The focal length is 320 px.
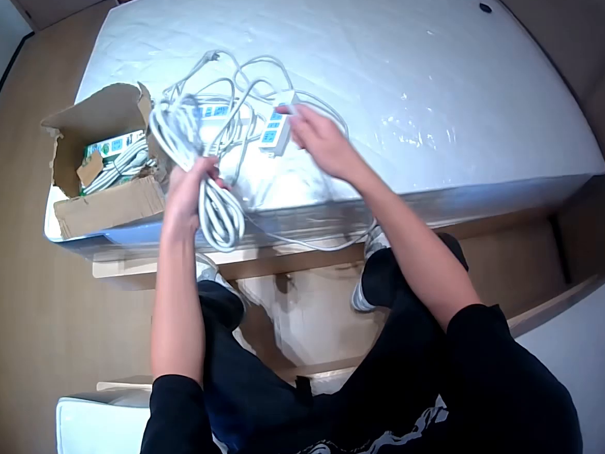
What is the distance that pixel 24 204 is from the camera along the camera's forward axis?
1.104 m

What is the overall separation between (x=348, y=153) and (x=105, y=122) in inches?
26.50

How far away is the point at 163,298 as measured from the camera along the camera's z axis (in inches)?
14.49

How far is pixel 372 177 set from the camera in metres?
0.395

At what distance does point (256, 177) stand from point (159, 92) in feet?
1.322

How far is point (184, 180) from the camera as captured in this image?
1.289 feet

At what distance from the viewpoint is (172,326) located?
363 millimetres

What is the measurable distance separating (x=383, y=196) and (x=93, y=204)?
0.563 meters

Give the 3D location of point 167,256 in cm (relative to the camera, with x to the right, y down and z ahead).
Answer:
(-17.1, 3.8, 37.8)

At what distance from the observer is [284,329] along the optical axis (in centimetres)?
102.9

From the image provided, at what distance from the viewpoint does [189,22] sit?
87.1 cm

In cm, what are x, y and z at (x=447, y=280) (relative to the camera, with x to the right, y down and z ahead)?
(18.5, 6.6, 36.7)

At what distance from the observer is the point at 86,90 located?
0.820 m

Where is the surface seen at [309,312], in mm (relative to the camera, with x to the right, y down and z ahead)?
(31, 288, 1063)

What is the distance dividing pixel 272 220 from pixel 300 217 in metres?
0.065

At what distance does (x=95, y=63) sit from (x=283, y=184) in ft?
2.765

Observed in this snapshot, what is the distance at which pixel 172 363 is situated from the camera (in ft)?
1.149

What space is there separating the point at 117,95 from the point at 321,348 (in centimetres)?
98.8
